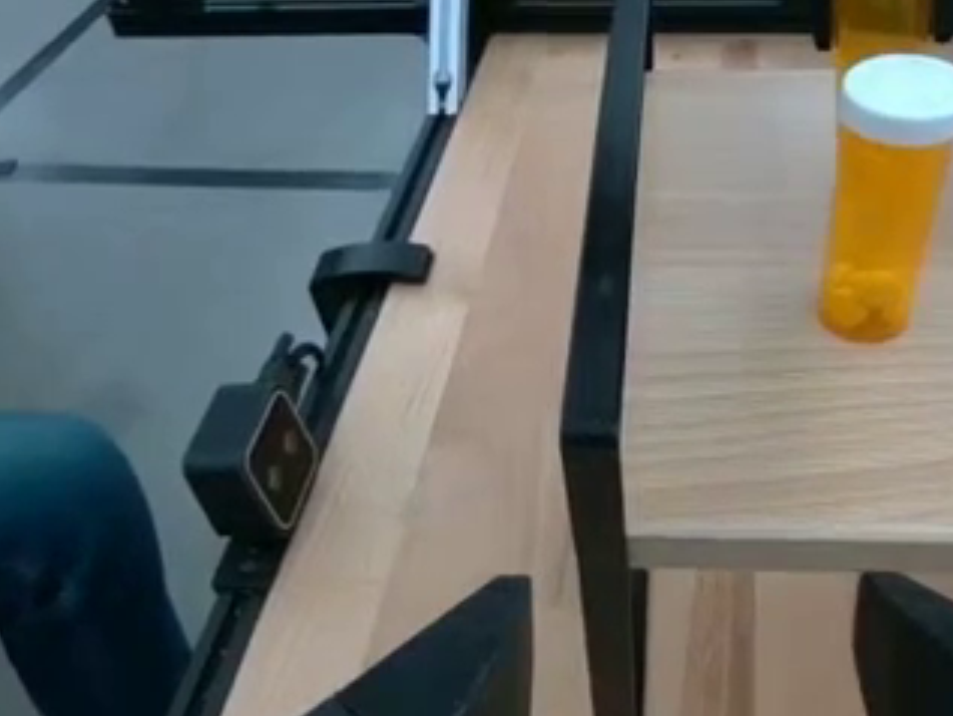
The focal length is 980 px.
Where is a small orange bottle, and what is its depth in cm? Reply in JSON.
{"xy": [906, 106], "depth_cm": 19.3}
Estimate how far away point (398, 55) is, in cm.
239.8
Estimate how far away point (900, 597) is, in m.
0.10
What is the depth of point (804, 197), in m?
0.28
